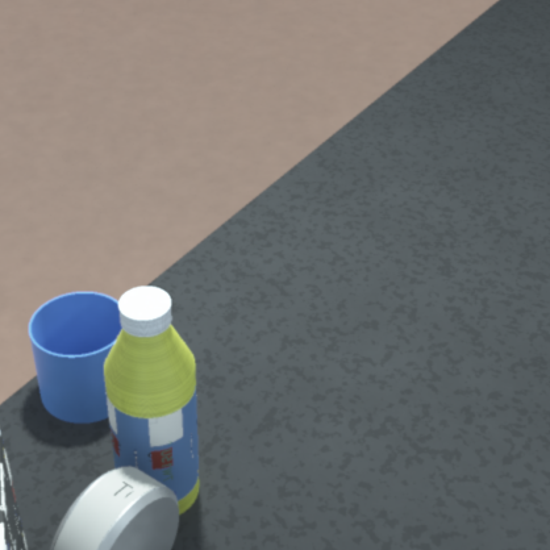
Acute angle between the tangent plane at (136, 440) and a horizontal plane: 90°
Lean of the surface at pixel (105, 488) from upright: 86°
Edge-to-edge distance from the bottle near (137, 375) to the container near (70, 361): 47 millimetres
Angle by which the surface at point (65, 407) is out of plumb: 1°
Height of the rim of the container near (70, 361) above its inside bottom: 65 millimetres
